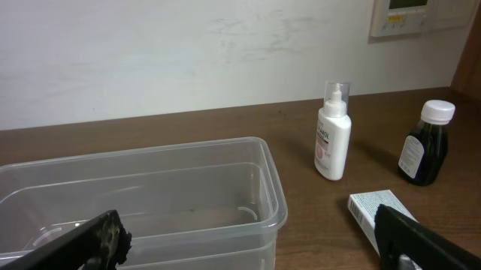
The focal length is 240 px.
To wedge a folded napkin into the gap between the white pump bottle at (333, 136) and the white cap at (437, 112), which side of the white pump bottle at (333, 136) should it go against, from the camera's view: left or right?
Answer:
right
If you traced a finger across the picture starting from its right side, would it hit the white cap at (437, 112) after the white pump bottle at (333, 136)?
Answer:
no
